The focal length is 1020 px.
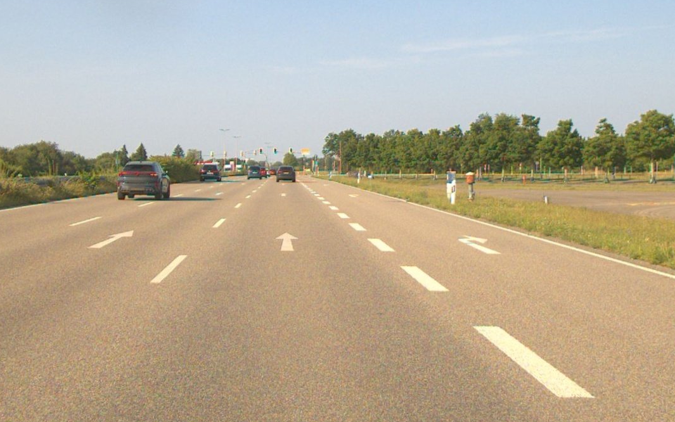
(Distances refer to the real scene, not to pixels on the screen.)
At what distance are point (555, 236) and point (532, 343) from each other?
14.4 metres

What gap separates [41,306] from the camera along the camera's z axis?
10865mm

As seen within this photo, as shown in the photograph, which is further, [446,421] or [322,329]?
[322,329]

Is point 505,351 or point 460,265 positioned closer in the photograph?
point 505,351

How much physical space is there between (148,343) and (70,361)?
101 cm

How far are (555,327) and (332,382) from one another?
11.4 feet

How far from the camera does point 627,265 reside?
16376mm

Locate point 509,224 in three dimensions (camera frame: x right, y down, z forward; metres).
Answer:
(4.59, 0.34, 27.41)

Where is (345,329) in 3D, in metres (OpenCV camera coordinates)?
(0.07, 1.06, 9.71)

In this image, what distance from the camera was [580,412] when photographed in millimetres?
6528

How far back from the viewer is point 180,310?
10669mm

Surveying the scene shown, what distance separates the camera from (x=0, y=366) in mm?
7724

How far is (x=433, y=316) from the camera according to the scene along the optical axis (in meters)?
10.5

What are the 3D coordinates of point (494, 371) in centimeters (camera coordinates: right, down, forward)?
(118, 116, 785)

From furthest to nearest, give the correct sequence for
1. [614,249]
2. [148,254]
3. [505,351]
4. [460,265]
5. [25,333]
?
[614,249], [148,254], [460,265], [25,333], [505,351]

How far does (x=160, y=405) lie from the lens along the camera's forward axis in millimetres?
6580

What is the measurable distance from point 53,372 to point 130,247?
1116 centimetres

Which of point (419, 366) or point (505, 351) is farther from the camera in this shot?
point (505, 351)

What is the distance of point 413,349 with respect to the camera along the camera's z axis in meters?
8.70

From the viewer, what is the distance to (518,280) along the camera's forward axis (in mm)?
14136

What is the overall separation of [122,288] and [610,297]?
5.91 meters

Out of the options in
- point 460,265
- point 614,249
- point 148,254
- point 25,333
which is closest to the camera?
point 25,333

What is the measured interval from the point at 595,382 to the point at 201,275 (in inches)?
299
